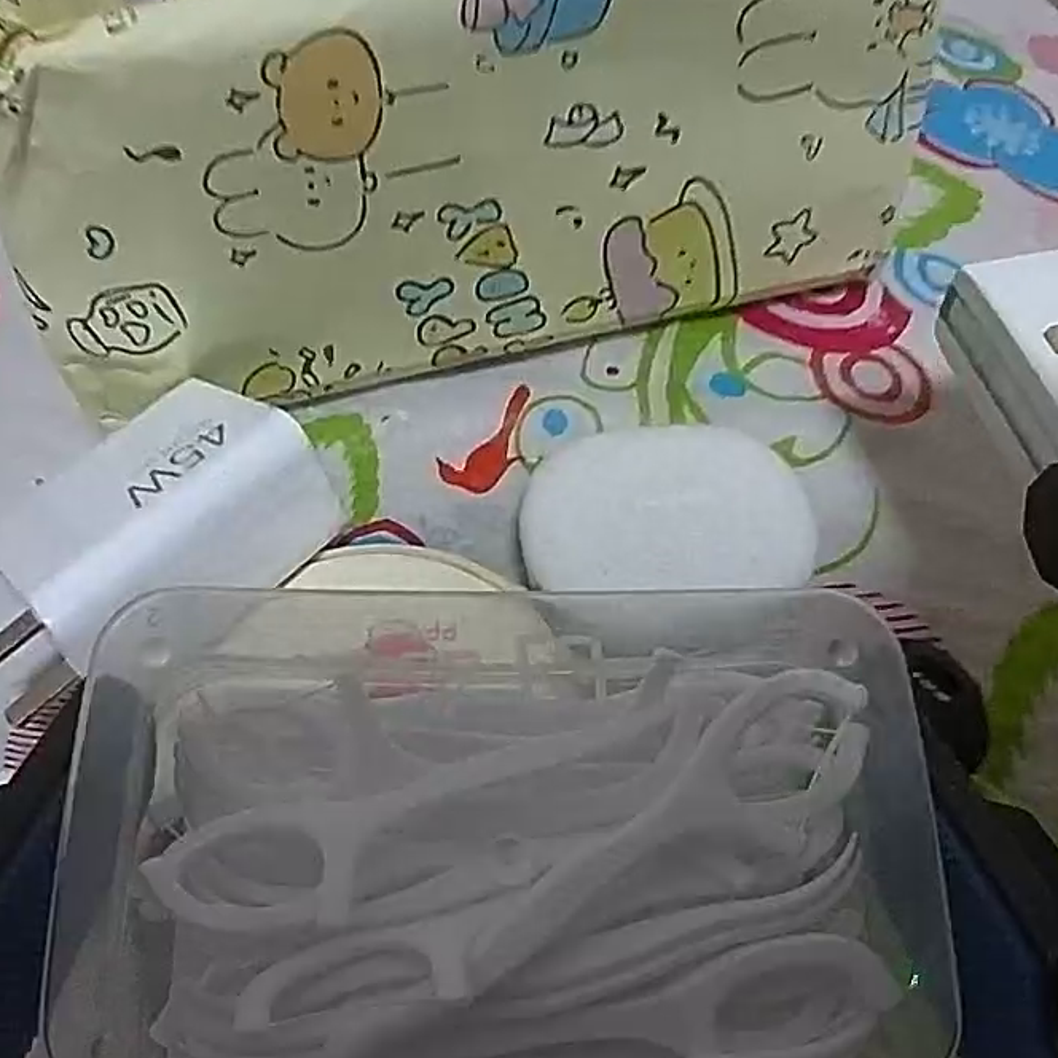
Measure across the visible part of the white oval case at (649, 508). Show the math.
Physical size ≈ 5.4 cm
Edge pixels: (518, 511), (809, 506)
Apparent size = sqrt((809 - 518)^2 + (511 - 506)^2) = 291 px
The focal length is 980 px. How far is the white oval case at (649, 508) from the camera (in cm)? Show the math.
Depth = focal length * physical size / apparent size = 980 * 5.4 / 291 = 18.2 cm
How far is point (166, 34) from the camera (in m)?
0.144
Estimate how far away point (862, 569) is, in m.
0.184
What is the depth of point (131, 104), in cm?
14.9
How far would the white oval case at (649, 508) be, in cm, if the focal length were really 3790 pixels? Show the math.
Depth = focal length * physical size / apparent size = 3790 * 5.4 / 291 = 70.3 cm
